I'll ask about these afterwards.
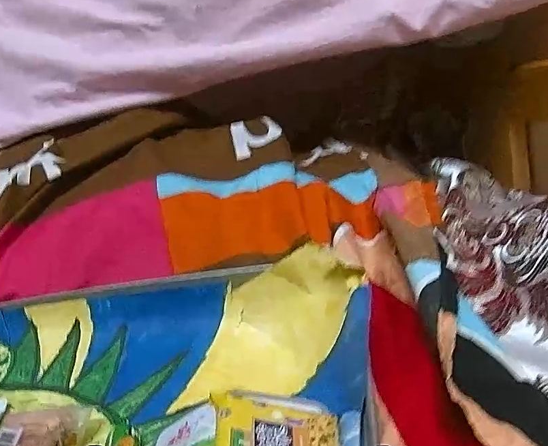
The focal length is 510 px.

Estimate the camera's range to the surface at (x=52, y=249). approximately 14.1 in
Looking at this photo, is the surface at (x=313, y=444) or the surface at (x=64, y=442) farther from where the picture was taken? the surface at (x=64, y=442)
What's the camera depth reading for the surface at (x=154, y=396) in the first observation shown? approximately 10.1 in
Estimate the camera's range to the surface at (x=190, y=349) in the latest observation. approximately 11.1 in
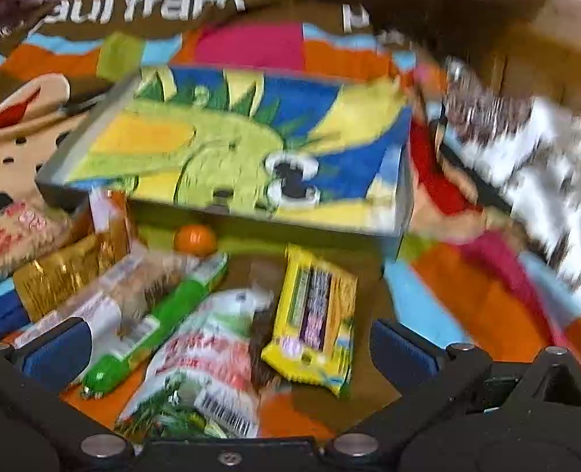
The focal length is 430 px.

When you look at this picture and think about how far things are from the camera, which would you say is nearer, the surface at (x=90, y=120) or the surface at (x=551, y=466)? the surface at (x=551, y=466)
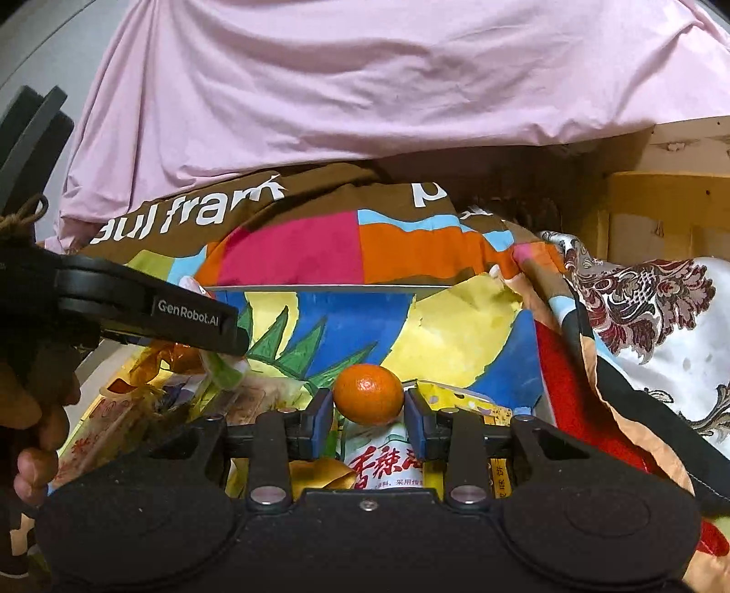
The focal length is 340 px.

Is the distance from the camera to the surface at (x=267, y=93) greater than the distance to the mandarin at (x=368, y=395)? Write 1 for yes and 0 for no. 1
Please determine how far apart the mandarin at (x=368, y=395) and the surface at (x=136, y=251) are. approximately 15.5 in
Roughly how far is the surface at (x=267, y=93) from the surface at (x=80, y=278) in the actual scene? approximately 21.1 in
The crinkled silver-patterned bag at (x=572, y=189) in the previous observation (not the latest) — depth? approximately 11.2 in
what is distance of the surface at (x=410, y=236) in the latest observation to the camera approximately 12.5 in
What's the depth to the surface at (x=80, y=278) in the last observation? approximately 2.5 in
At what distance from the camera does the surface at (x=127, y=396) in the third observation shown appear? approximately 7.2 in
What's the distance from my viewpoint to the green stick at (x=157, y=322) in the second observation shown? approximately 9.5 in
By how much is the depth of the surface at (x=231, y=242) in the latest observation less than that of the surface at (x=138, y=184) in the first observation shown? 2.0 in
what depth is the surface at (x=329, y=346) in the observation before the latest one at approximately 9.0 in
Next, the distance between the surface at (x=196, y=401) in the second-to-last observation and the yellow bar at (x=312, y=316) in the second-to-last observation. approximately 3.2 in
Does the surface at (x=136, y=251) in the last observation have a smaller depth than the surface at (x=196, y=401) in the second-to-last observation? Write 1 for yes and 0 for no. 0
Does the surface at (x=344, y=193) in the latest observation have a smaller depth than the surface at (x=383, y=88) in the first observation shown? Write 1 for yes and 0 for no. 1
